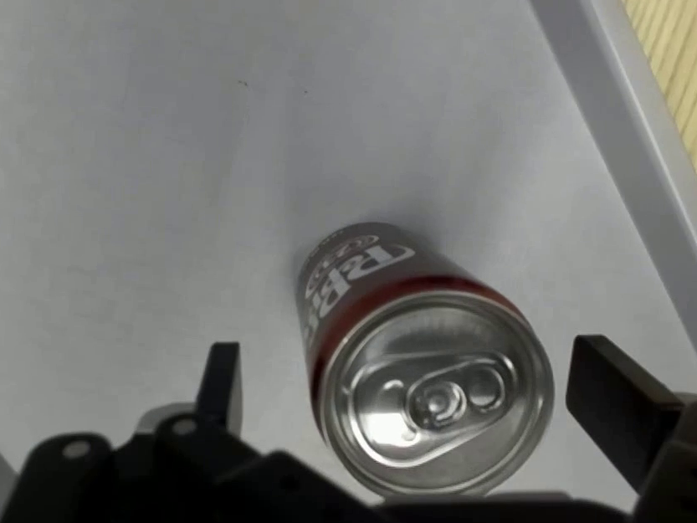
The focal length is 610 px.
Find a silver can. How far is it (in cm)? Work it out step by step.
Pixel: (428, 362)
Opposite edges: (309, 374), (538, 341)
Size in pixels = √((538 − 309)² + (374 − 341)²) = 231 px
True size ≈ 5.6 cm
Depth = focal length × true size ÷ size in pixels = 610 × 5.6 ÷ 231 = 14.8 cm
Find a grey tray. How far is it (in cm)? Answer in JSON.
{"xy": [68, 170], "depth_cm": 22.7}
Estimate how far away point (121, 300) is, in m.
0.240
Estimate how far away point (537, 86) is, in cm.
22.5
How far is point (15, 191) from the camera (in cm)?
22.8
